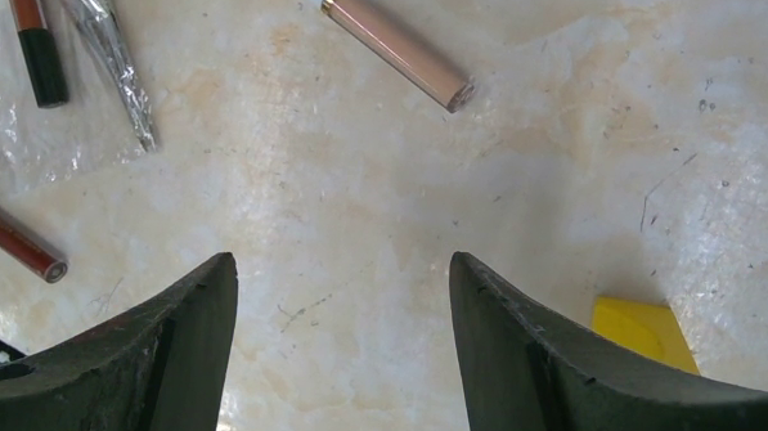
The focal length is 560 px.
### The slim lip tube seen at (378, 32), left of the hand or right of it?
Easy: right.

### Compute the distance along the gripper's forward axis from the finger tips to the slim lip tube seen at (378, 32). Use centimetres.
9.8cm.

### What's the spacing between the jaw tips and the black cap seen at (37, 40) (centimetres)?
The fingertips are 22.3cm from the black cap seen at (37, 40).

